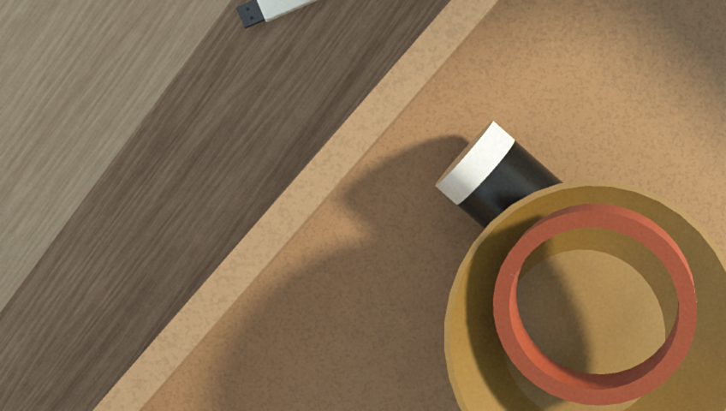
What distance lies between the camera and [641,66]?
559mm

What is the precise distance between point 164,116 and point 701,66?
0.30 metres

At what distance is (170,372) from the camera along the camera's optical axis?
0.40 meters

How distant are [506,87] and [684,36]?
0.332 ft

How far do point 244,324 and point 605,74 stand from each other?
0.24 meters

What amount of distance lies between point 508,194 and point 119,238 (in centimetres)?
21.6

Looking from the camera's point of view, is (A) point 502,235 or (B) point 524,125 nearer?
(A) point 502,235

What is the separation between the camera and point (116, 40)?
1.47 meters

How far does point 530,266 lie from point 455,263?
6.5cm

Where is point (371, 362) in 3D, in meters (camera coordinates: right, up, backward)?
(0.005, -0.087, -0.566)

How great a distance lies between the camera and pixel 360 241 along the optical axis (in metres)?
0.56

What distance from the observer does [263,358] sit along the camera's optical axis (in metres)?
0.57

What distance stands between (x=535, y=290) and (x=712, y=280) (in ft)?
0.29

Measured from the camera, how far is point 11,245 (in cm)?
147.7

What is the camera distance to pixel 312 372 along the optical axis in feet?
1.86

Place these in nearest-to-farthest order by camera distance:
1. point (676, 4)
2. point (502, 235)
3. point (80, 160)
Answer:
point (502, 235) → point (676, 4) → point (80, 160)

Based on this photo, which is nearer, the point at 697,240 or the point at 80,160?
the point at 697,240

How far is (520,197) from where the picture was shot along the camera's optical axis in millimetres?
517

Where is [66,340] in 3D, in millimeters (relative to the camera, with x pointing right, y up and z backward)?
(-165, -75, -569)

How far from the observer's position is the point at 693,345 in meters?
0.51

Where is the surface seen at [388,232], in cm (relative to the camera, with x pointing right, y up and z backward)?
(1.4, -1.5, -56.3)

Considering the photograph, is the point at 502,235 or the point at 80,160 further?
the point at 80,160

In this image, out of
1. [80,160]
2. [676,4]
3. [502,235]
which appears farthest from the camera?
[80,160]
